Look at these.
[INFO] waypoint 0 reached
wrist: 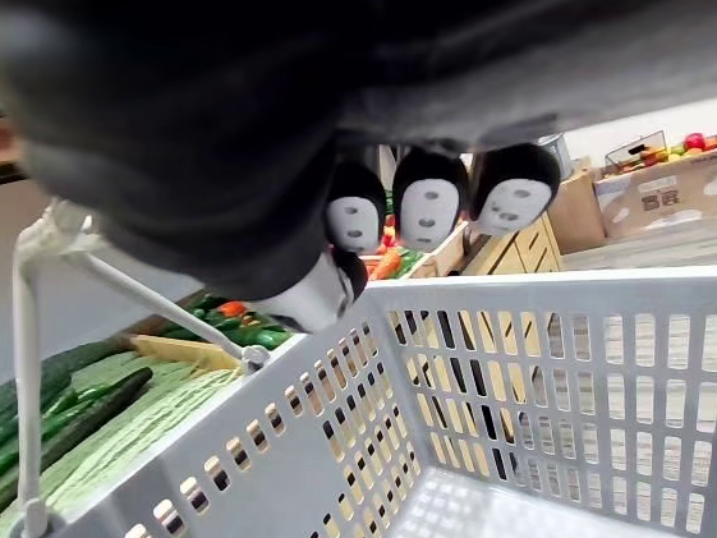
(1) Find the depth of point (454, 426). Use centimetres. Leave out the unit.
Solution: 32.4
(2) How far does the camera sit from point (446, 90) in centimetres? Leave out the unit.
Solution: 6.1
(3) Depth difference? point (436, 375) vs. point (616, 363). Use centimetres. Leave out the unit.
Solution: 8.5
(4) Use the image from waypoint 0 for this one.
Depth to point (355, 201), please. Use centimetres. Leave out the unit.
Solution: 8.9
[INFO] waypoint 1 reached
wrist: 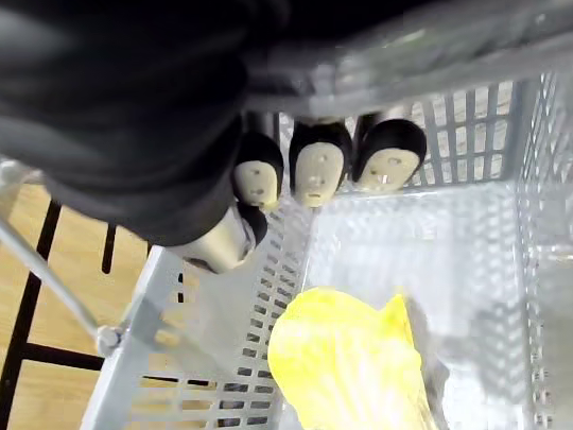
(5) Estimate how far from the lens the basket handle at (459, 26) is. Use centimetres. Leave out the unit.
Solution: 5.1
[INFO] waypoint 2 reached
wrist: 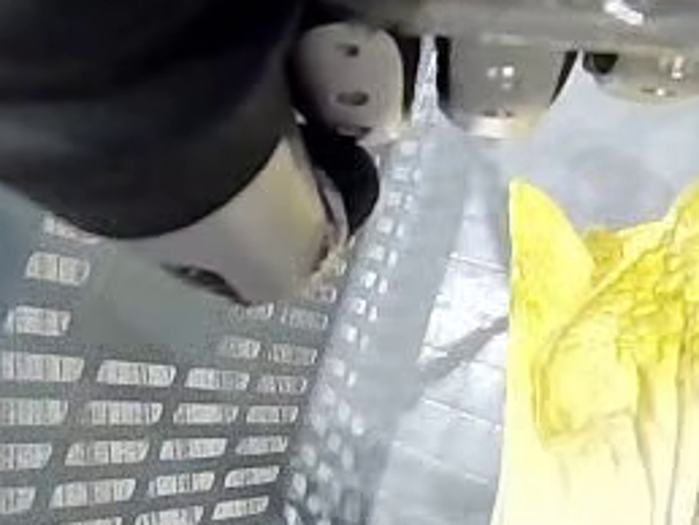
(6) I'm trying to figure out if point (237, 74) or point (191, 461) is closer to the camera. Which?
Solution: point (237, 74)
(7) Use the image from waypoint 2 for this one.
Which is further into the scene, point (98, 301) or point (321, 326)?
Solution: point (321, 326)
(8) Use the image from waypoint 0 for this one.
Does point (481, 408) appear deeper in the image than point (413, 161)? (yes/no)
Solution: yes
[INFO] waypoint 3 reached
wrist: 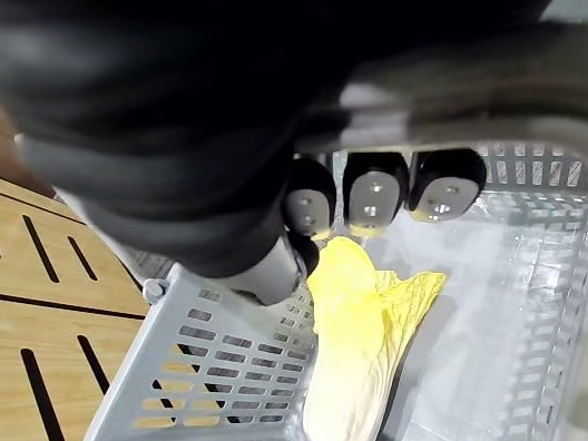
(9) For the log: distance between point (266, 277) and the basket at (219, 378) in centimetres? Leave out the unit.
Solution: 23.1
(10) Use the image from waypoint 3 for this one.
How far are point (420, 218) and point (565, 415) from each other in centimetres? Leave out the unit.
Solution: 7.2
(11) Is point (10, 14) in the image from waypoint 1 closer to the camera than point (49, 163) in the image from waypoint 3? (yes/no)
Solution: yes
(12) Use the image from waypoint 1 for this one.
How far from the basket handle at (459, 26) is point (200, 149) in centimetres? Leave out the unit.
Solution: 4.6
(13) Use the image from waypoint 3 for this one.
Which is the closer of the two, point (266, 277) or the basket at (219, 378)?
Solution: point (266, 277)
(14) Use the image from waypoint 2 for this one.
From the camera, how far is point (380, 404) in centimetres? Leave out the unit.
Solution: 37.8
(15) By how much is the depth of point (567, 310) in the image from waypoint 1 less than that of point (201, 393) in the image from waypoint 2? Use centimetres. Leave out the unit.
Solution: 17.0
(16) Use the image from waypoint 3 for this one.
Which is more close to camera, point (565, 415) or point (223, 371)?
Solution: point (565, 415)
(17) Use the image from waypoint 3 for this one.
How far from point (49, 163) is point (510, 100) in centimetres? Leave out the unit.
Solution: 7.5
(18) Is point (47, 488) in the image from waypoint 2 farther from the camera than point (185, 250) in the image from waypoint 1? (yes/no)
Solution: yes
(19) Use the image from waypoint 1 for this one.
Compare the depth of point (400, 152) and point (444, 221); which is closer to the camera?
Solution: point (400, 152)
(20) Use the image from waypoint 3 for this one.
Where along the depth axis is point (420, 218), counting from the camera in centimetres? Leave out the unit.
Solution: 10.6
